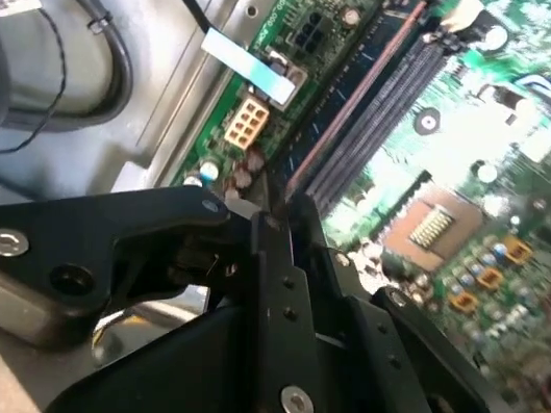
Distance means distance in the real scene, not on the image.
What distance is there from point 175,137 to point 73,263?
123 millimetres

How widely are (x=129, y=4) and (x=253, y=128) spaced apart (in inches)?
2.73

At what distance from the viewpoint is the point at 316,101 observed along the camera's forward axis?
0.534 ft

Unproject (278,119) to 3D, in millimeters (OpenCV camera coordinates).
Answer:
(1, -36, 169)

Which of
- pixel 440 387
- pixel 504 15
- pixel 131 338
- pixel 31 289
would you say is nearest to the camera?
pixel 31 289

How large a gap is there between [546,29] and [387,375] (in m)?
0.159

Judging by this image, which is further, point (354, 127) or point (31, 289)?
point (354, 127)

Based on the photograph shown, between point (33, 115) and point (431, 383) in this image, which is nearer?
point (431, 383)

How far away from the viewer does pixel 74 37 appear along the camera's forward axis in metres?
0.166

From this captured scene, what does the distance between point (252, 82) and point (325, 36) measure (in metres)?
0.032

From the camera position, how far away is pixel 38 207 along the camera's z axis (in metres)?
0.076

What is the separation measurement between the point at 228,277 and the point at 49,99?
12.7cm

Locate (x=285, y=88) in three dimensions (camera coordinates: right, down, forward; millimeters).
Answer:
(4, -41, 146)

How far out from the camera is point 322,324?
0.099 m

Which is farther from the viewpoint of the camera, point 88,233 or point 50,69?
point 50,69

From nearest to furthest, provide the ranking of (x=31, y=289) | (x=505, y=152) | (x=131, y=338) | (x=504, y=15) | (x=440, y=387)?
1. (x=31, y=289)
2. (x=440, y=387)
3. (x=504, y=15)
4. (x=505, y=152)
5. (x=131, y=338)

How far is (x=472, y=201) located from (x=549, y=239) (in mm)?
52

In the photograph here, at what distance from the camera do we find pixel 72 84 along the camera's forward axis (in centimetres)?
17.5

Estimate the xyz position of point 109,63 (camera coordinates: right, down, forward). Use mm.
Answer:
(-70, -60, 173)

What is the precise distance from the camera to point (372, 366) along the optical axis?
7.7 centimetres

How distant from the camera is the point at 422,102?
174 mm

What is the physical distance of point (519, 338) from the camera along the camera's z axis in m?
0.242

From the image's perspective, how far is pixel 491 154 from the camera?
18.7 centimetres
